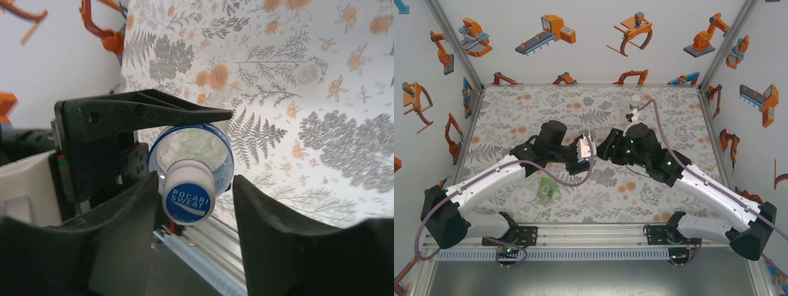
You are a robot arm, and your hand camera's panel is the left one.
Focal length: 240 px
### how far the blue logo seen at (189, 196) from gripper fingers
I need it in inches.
around 0.8 inches

